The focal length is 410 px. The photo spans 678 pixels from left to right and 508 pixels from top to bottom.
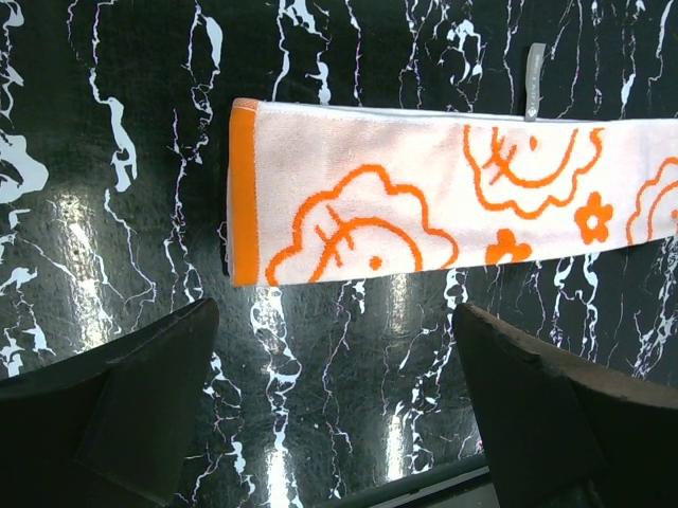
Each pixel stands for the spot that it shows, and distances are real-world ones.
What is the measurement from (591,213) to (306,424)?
322 millimetres

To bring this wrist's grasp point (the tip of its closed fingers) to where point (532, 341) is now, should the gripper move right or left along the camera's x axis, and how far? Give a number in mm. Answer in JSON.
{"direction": "right", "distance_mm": 49}

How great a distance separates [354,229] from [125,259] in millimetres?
148

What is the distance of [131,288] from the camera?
10.13 inches

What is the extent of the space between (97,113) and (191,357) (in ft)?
0.587

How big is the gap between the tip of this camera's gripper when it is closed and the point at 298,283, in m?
0.130

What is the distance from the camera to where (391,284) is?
0.330 meters

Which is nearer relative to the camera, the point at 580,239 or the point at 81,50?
the point at 81,50

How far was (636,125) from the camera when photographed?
0.383 m

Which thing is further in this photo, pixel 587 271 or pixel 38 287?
pixel 587 271

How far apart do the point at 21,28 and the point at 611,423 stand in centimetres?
28.9

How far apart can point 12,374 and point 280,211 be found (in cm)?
18.6

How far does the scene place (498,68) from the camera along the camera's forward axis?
32.2 cm

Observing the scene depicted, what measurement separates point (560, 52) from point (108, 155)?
0.353 m

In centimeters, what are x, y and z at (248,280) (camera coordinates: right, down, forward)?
(-5.9, 1.5, 26.3)

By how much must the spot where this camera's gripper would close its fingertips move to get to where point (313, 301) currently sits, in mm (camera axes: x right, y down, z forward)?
(-19, 13, 158)

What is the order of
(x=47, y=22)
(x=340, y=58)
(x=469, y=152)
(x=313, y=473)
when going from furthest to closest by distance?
(x=313, y=473) > (x=469, y=152) > (x=340, y=58) > (x=47, y=22)

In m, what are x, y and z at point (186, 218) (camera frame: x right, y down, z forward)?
(-0.097, -0.025, 0.260)

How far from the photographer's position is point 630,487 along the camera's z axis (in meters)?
0.063

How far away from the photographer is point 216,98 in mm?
251

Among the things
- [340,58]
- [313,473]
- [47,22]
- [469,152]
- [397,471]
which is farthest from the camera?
[397,471]

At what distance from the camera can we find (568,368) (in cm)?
8.5

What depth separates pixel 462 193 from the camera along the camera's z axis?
0.327 meters

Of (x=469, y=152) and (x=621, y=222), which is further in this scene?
(x=621, y=222)

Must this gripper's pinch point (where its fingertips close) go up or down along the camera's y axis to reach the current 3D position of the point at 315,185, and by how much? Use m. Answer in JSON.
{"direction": "up", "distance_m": 0.067}

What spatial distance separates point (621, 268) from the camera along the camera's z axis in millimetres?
437

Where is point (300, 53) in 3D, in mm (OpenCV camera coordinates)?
(-26, -131, 263)
